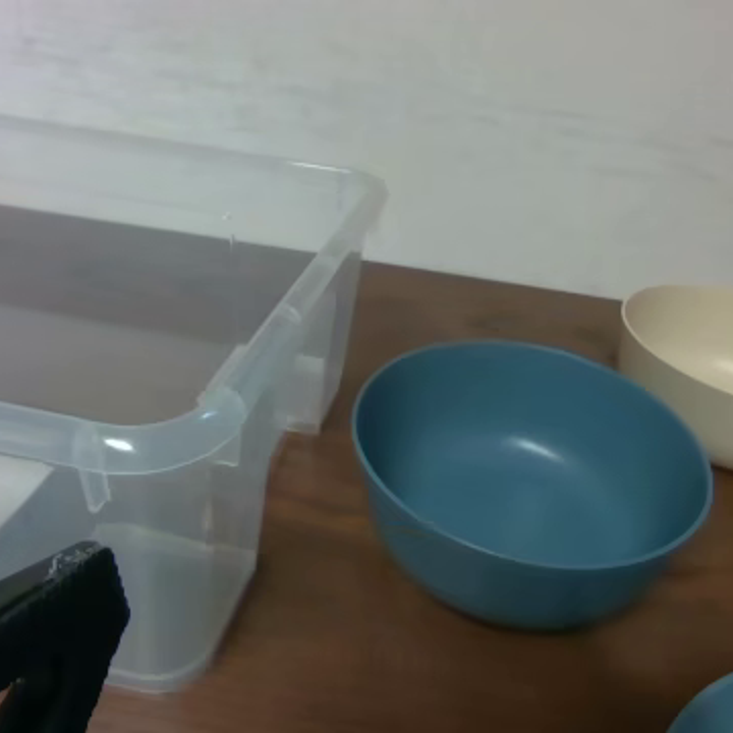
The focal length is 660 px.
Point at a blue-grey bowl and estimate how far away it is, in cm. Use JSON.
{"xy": [540, 485], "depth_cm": 37.0}
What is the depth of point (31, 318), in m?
0.457
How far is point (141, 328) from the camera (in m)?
0.458
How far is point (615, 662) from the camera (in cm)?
28.3
